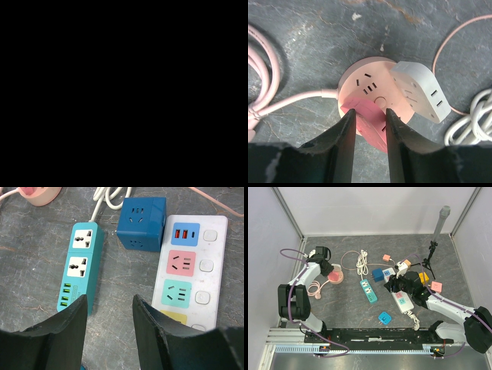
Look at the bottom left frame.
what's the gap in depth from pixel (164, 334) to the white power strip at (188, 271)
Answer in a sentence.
With pixel (164, 334) set to zero depth, the white power strip at (188, 271) sits at 156 mm.
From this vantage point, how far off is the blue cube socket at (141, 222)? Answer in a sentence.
The depth of the blue cube socket at (141, 222) is 221 mm.
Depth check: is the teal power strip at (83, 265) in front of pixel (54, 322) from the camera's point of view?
no
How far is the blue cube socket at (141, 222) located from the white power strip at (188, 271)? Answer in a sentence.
The 3D distance between the blue cube socket at (141, 222) and the white power strip at (188, 271) comes to 89 mm.
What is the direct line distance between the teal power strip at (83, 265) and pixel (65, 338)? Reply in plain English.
Straight-line distance, the teal power strip at (83, 265) to pixel (65, 338): 199 mm.
